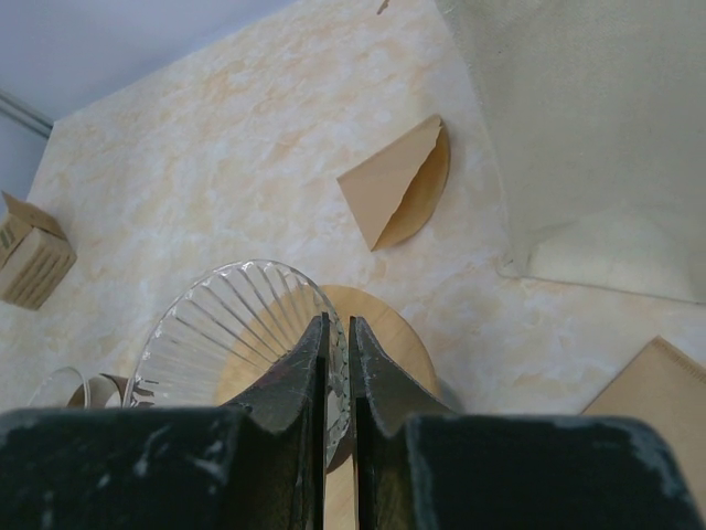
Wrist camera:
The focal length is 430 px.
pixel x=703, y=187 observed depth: 20.5 centimetres
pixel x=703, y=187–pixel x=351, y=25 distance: 43.9 centimetres
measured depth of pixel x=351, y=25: 51.9 centimetres
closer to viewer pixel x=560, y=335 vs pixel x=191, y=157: Pixel x=560, y=335
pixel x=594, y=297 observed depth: 29.3 centimetres
